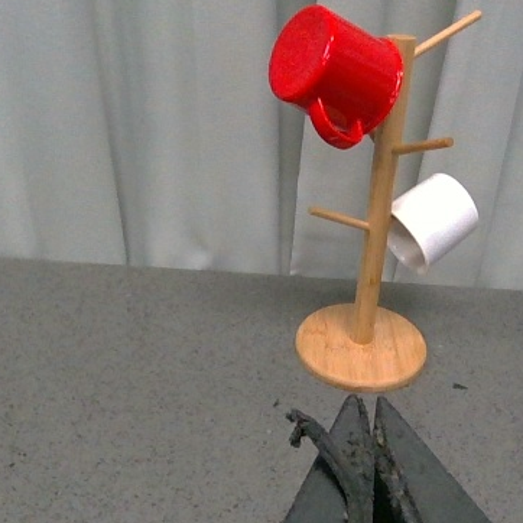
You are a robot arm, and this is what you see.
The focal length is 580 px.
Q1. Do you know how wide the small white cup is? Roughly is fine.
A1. Maybe 6 cm.

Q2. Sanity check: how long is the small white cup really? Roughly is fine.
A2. Approximately 9 cm.

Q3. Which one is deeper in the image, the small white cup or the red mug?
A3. That's the small white cup.

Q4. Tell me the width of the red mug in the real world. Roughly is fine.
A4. 9 cm, roughly.

